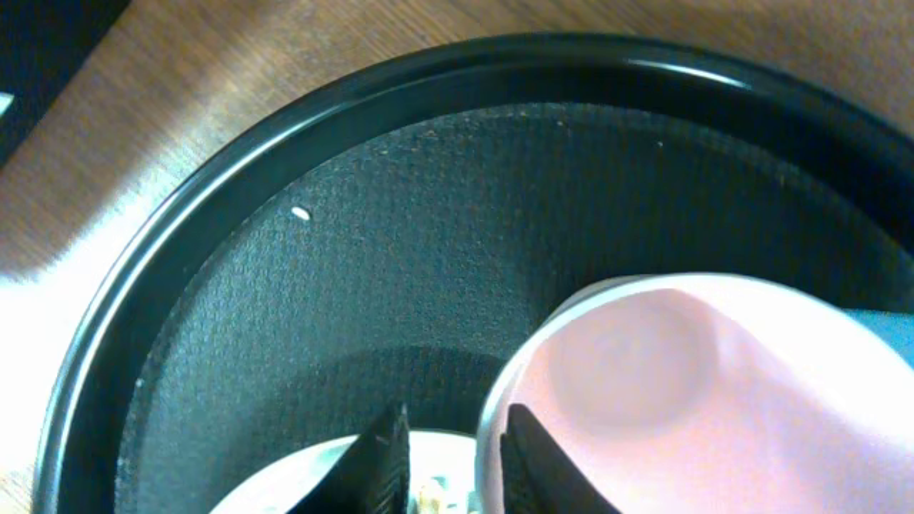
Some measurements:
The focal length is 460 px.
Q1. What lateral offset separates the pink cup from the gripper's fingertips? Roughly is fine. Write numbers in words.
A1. right by nine centimetres

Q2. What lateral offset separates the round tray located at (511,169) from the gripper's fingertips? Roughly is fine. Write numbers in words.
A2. right by two centimetres

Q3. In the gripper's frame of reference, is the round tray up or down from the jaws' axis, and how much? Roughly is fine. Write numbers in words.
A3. up by three centimetres

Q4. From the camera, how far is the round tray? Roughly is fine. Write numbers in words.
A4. sixteen centimetres

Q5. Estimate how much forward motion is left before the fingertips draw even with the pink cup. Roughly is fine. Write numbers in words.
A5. five centimetres

